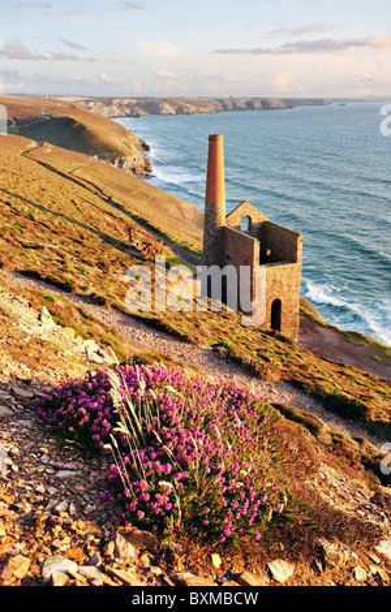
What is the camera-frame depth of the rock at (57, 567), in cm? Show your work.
Edges: (41, 575), (76, 564)
Physical size across the view ≈ 36.7 cm
Size in the image = √((76 - 41)² + (575 - 564)²) = 37 px
Focal length ≈ 490 px
Depth = focal length · physical size / size in the image = 490 · 36.7 / 37 = 486.0 cm
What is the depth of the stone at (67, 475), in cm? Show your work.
Edges: (55, 474), (77, 474)
Physical size across the view ≈ 27.6 cm
Size in the image = 77 - 55 = 22 px
Depth = focal length · physical size / size in the image = 490 · 27.6 / 22 = 614.7 cm
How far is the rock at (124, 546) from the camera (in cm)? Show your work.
Edges: (114, 539), (136, 559)
Physical size across the view ≈ 33.9 cm
Size in the image = √((136 - 114)² + (559 - 539)²) = 30 px
Depth = focal length · physical size / size in the image = 490 · 33.9 / 30 = 553.7 cm
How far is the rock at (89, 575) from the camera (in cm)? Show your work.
Edges: (80, 565), (102, 585)
Physical size across the view ≈ 29.9 cm
Size in the image = √((102 - 80)² + (585 - 565)²) = 30 px
Depth = focal length · physical size / size in the image = 490 · 29.9 / 30 = 488.4 cm
